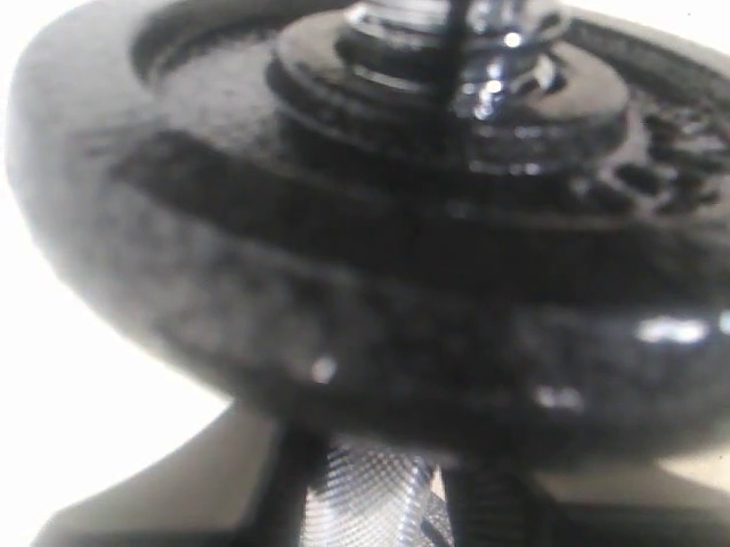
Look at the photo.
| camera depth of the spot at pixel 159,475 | 6.5 centimeters |
